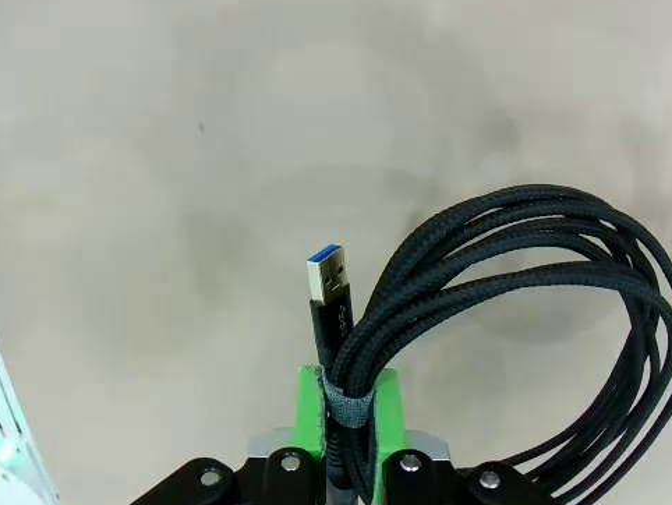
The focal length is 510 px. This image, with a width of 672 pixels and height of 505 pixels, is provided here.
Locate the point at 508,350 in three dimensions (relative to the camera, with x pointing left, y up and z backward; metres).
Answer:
(-0.083, -0.047, -0.231)

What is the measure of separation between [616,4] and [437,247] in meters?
0.14

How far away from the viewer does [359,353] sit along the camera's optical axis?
5.03 inches

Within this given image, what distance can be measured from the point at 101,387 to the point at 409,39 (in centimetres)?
23.0

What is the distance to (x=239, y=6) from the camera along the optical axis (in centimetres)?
18.0

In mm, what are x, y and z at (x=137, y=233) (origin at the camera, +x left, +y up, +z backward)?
(89, 9, -216)

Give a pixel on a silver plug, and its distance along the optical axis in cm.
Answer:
(328,281), 12.9 cm

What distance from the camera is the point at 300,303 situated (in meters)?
0.23

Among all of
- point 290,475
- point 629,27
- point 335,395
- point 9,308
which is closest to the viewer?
point 290,475

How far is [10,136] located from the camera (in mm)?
200

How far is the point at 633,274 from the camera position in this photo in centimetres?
13.1

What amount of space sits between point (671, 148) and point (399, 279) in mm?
162

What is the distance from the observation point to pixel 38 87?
0.19 meters

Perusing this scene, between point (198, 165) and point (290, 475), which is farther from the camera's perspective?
point (198, 165)

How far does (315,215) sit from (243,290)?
48 mm

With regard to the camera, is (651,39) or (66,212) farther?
(66,212)

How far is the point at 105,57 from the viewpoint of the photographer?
18.8 cm

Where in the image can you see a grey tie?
(350, 401)

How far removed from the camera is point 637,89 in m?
0.18
